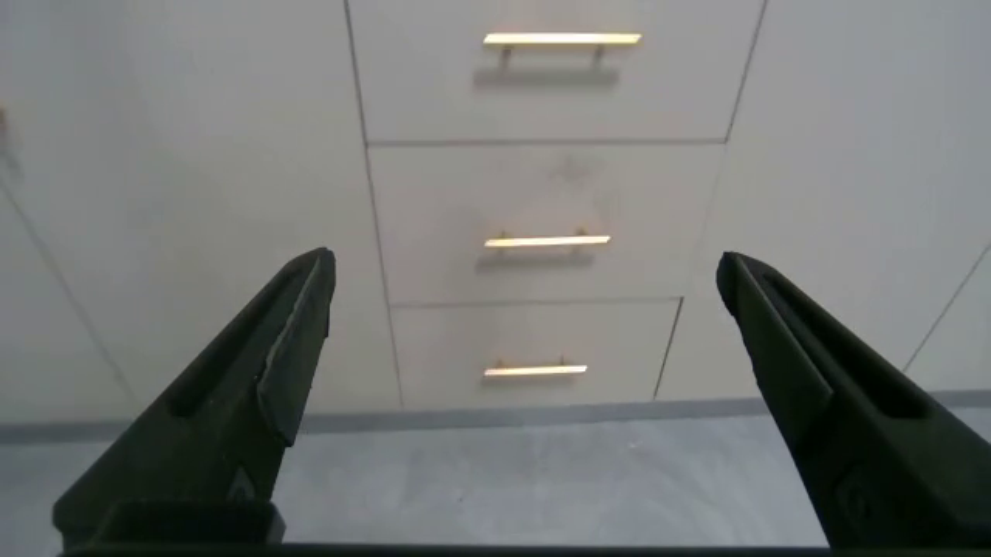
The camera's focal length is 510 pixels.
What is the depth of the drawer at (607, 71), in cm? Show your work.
Physical size ~ 41.0 cm
Edge pixels: (360, 71), (744, 71)
Apparent size = 744 - 360 = 384 px
Depth = focal length * physical size / apparent size = 510 * 41.0 / 384 = 54.5 cm
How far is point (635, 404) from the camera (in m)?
0.879
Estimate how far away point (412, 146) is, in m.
0.563
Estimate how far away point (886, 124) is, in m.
0.602
